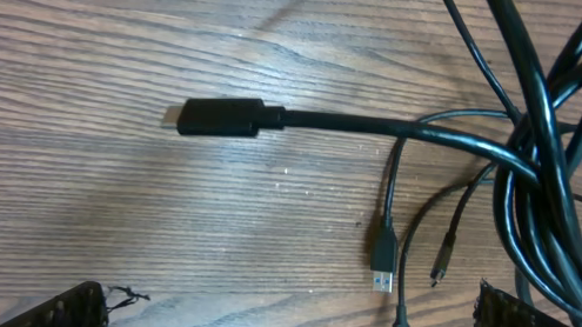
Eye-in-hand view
please estimate depth for the spot at (x=530, y=147)
(in cm) Round it.
11

From the camera's point of view, which is nearer: the spot at (x=25, y=154) or the spot at (x=315, y=18)?
spot at (x=25, y=154)

What is the true 3D distance from the spot at (x=530, y=147) to the spot at (x=315, y=18) (cm)? Round it.
17

The spot at (x=196, y=151) — depth (cm)? Round it.
23

What's the distance between the spot at (x=25, y=154) and the spot at (x=196, y=151) (cm)? Round it.
9

Estimate the real-world distance between the spot at (x=399, y=158) and the spot at (x=302, y=34). (in cm) Round it.
10

